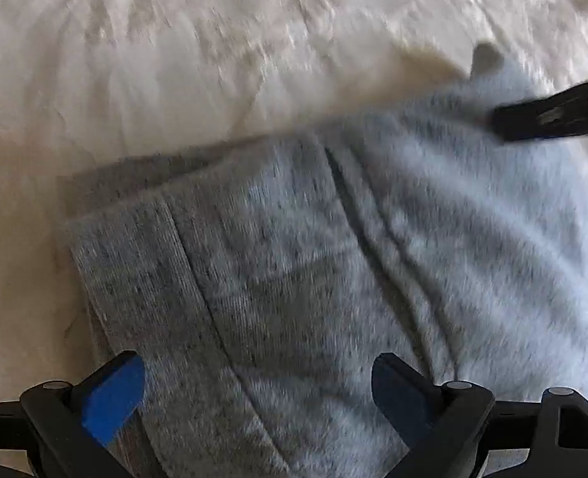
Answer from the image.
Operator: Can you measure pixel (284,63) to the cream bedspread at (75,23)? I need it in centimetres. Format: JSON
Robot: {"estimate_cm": 13.1}
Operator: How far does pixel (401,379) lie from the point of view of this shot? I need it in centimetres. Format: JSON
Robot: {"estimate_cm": 11.5}
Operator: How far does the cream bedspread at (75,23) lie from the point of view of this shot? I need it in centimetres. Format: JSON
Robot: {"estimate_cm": 24.3}
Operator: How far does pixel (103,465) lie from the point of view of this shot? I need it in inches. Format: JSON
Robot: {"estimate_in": 2.6}
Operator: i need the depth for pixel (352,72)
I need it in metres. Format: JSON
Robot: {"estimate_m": 0.272}
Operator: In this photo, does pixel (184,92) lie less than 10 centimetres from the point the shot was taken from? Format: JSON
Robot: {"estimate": false}
